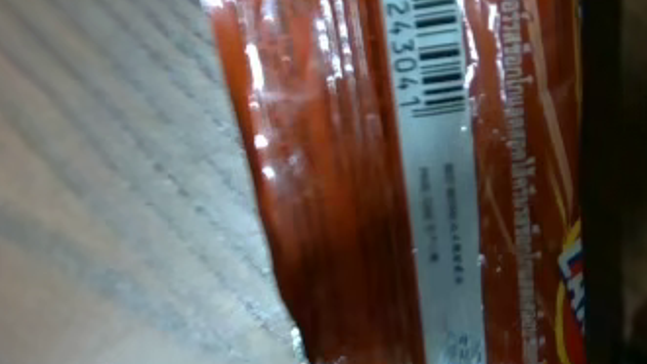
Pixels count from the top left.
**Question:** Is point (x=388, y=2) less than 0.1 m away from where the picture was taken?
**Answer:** yes

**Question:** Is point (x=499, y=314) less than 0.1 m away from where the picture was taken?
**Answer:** yes

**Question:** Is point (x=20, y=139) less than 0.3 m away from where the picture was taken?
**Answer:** yes

